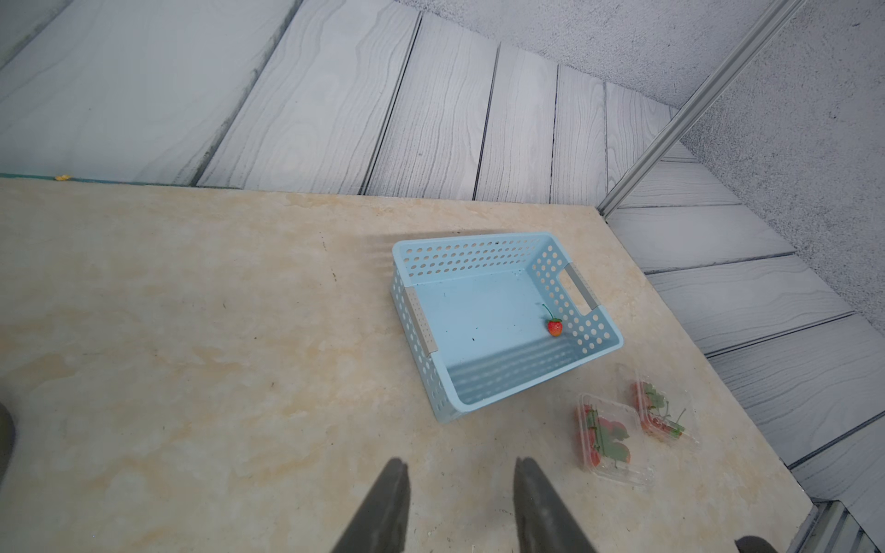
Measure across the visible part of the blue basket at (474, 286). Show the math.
True span ≈ 21.6 cm
Edge pixels: (469, 236), (532, 385)
Span in pixels = √((532 − 469)² + (385 − 236)²) = 162 px
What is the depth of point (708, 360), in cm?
67.5
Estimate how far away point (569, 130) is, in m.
0.634
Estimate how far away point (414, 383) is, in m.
0.378
